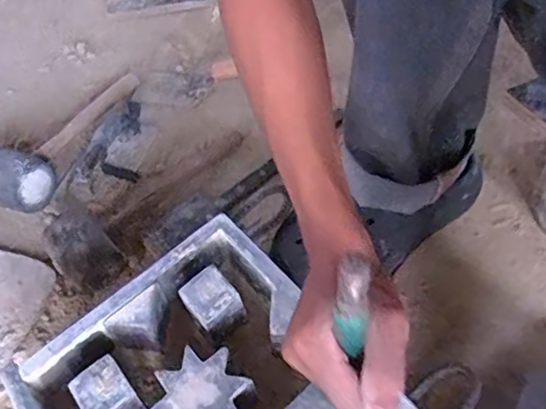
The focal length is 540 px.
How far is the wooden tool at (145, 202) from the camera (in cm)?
69.2
